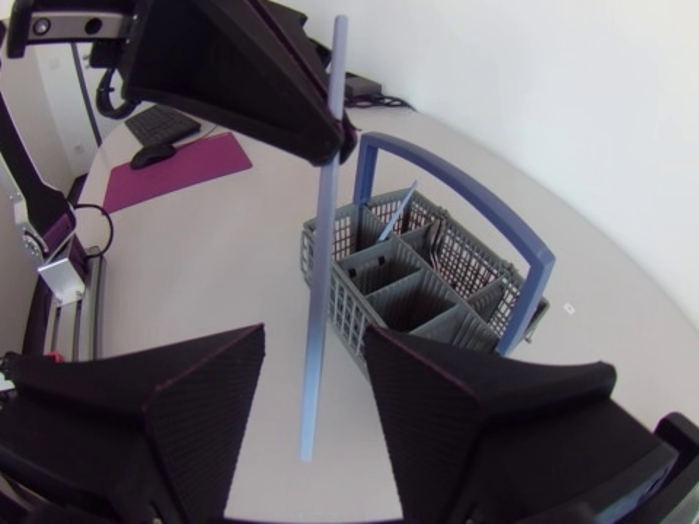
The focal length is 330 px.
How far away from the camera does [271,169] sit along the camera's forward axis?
2.159 ft

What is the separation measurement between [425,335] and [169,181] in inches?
24.62

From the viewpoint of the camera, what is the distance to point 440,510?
0.057m

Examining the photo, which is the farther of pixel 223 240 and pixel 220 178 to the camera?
pixel 220 178

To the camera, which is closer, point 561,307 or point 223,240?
point 561,307

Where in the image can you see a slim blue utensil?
[321, 262]

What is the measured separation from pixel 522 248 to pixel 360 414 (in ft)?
0.739

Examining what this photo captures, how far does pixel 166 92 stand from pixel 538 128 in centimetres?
75.9

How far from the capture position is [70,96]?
1.644 m

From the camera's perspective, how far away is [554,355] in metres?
0.357

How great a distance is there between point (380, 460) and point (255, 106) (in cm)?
30.9

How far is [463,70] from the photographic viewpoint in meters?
0.730

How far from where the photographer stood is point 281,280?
1.442 feet

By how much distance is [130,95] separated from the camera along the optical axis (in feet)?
0.289

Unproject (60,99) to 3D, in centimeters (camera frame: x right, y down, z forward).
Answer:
(-225.5, -126.9, 161.5)

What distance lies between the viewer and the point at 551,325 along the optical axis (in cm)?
39.1

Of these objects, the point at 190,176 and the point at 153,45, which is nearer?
the point at 153,45

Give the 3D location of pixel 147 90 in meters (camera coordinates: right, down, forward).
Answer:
(-0.071, -0.061, 0.090)
